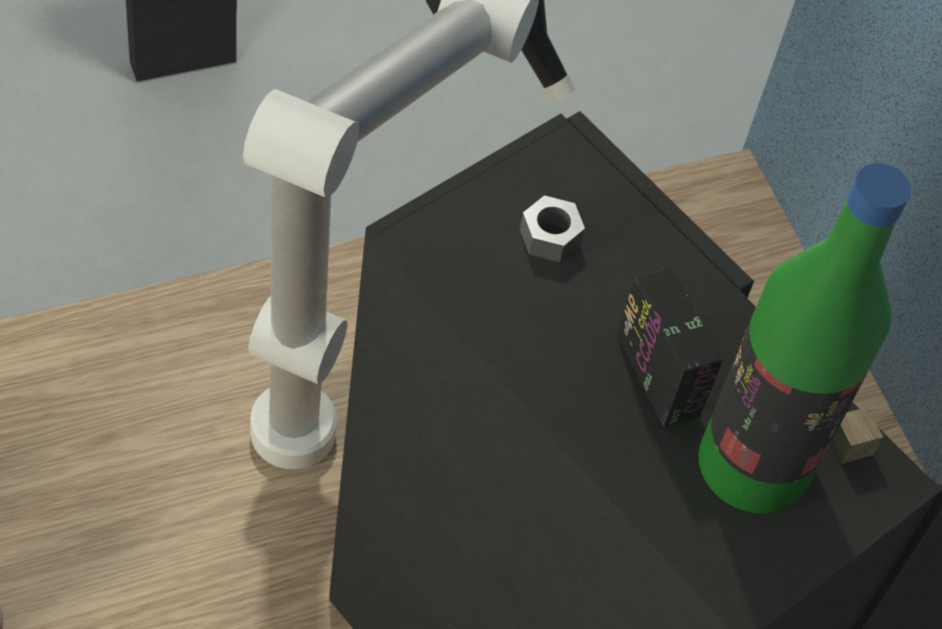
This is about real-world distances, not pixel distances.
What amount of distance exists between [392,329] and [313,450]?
0.521 m

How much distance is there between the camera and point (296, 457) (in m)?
1.875

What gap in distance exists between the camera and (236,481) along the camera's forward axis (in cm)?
188.4

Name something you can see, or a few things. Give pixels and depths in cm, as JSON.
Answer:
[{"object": "cube", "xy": [856, 436], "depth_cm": 125.5}, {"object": "nut", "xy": [558, 217], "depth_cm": 134.8}]

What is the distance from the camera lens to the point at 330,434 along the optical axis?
1.887m

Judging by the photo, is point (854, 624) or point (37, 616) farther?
point (37, 616)

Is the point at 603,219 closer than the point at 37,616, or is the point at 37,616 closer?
the point at 603,219

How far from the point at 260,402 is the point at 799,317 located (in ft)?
2.983

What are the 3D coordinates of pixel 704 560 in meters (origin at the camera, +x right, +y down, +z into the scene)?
(0.150, 0.158, 1.219)

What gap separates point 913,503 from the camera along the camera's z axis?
4.128 ft

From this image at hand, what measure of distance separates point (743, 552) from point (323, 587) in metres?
0.692

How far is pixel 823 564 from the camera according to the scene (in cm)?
122.6

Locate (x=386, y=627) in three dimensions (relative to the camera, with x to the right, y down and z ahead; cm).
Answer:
(-7.6, 28.4, 172.8)

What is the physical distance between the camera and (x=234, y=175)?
3124 millimetres

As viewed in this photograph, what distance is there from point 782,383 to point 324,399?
85.4 cm

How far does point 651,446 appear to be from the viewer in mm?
1262

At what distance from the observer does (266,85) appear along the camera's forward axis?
3.238 meters

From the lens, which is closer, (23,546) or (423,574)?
(423,574)
